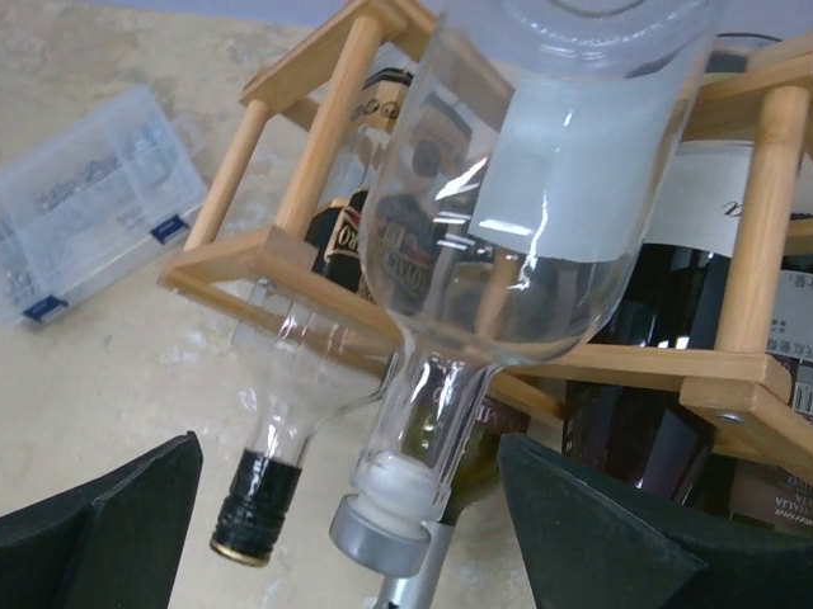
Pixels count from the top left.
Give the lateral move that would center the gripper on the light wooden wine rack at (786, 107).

Right 143 mm

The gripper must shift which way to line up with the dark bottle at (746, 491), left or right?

Right

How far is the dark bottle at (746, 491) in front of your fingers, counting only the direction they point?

47 mm

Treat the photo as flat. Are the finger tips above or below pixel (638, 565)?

Above

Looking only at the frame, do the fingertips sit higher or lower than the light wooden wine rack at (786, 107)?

Lower

